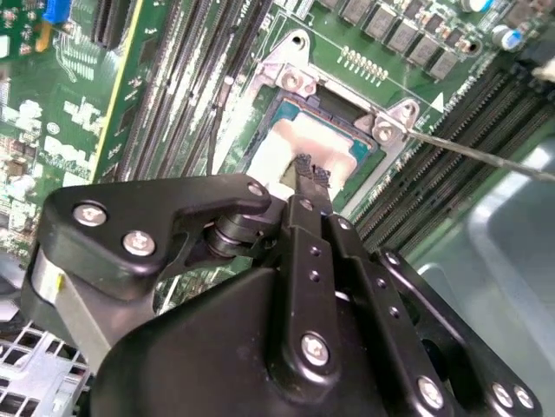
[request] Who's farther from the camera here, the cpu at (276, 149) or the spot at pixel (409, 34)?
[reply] The cpu at (276, 149)
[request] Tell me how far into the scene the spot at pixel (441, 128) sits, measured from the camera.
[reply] 15.3 cm
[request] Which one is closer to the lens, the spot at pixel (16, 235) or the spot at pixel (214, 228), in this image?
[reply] The spot at pixel (214, 228)
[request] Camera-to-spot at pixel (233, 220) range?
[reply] 10.7 cm
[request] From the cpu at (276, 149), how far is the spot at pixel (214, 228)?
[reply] 5.9 cm
